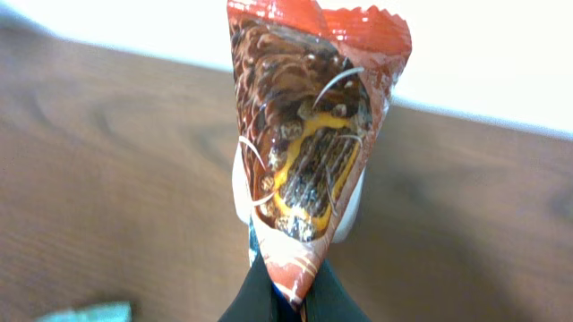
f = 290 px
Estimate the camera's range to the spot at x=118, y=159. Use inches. Approx. 10.3 in.
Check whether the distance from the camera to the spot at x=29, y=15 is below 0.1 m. No.
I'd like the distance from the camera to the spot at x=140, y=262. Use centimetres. Approx. 22.3 cm.
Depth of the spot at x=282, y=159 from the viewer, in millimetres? Approx. 87 mm.
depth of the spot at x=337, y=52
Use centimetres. Approx. 10.0 cm.
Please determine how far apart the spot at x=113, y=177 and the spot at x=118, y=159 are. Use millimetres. Approx. 18 mm.
